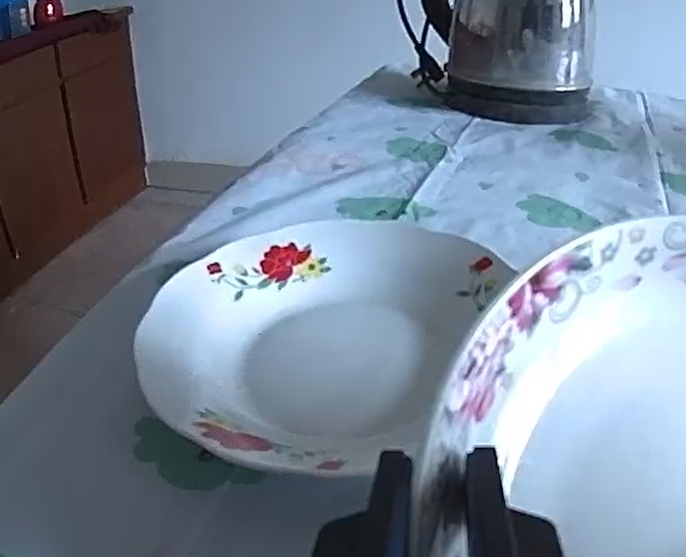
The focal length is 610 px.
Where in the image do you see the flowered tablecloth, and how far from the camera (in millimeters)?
(559, 170), 460 millimeters

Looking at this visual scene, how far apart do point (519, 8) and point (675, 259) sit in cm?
46.8

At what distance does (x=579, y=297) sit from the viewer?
0.155 m

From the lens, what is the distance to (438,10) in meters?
0.639

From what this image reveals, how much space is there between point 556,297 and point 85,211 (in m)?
2.286

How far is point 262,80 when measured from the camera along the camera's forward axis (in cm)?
210.9

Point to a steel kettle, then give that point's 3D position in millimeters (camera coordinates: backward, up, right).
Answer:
(518,11), at (-542, 267, 164)

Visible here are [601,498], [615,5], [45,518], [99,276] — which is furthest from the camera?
[99,276]

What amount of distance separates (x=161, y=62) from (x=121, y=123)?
0.286 meters

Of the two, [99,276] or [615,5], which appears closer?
[615,5]

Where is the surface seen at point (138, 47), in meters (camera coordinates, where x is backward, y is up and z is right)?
(-2.224, 0.919, -0.841)

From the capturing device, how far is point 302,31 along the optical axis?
1961mm

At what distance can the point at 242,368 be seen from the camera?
0.878 feet

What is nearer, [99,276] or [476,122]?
[476,122]

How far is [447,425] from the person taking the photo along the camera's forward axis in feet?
0.399

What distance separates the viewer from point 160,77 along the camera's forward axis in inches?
88.90

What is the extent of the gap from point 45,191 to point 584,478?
216.1cm

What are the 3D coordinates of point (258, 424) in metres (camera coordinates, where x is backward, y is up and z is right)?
(-0.235, -0.057, -0.034)

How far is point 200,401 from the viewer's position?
0.229 m
